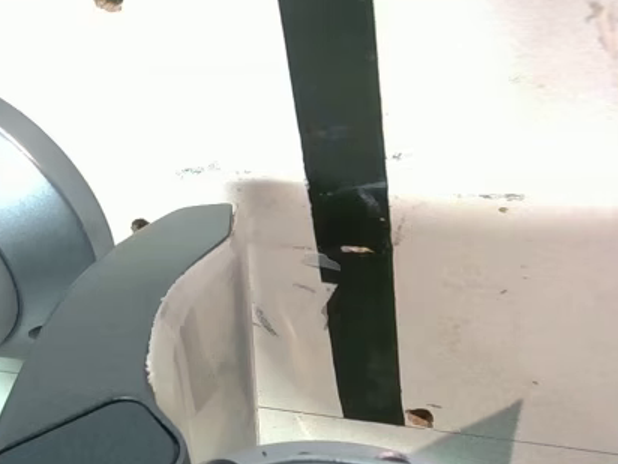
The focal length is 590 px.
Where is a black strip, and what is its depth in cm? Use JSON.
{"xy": [344, 161], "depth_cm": 14.4}
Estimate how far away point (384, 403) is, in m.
0.189
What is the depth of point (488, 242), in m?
0.145
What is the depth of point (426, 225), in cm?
14.7
